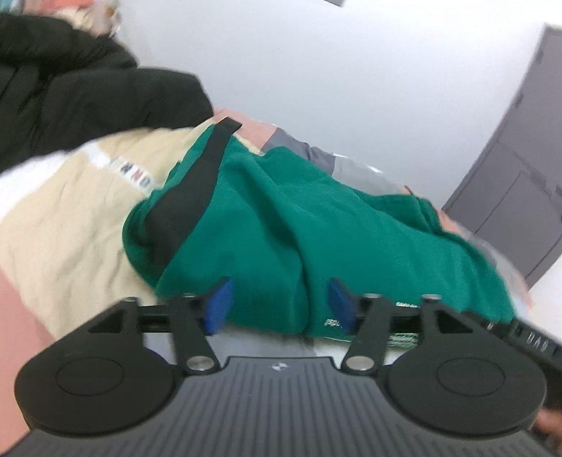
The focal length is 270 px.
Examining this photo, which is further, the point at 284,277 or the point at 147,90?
the point at 147,90

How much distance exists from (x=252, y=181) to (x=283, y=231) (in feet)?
0.283

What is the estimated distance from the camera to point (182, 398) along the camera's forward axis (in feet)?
0.163

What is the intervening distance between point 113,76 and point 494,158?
1.962m

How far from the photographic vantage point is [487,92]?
3.921 feet

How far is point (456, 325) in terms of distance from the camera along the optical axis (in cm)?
7.5

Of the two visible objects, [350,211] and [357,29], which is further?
[357,29]

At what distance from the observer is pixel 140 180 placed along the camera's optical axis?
12.59 inches

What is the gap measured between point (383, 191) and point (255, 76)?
113.8 cm

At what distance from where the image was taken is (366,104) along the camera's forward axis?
1.393 metres

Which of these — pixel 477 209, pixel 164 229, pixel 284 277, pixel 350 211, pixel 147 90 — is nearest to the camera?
pixel 164 229

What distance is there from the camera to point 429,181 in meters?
1.647

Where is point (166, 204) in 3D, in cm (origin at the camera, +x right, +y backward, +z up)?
(-8.4, -18.8, 1.7)

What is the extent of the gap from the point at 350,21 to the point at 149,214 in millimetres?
1500

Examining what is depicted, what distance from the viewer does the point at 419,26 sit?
105.3cm

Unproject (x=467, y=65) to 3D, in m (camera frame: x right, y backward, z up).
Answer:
(1.129, -1.127, 0.992)

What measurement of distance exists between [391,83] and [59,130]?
1550 millimetres

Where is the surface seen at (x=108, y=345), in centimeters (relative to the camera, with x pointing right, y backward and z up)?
(-4.9, -6.1, -3.3)

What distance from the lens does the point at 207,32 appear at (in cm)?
116.6

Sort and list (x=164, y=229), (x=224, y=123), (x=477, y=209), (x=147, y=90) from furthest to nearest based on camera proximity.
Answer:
(x=477, y=209), (x=224, y=123), (x=147, y=90), (x=164, y=229)

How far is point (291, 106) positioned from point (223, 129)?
1.109 meters

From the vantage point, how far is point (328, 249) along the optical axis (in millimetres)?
235

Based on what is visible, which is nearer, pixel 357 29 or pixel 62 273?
pixel 62 273
